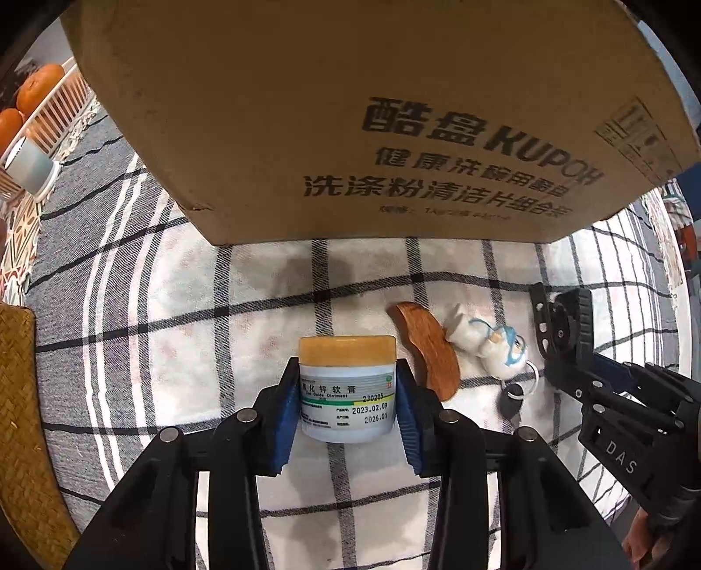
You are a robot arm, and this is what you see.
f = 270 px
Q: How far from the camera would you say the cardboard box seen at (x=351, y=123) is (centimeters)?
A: 5.7
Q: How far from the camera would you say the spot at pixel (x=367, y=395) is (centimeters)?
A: 9.0
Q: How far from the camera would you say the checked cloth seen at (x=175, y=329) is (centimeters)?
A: 12.1
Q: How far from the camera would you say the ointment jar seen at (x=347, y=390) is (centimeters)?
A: 9.0
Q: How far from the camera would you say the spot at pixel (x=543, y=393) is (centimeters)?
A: 13.8
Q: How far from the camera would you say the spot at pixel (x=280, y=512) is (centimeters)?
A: 10.8
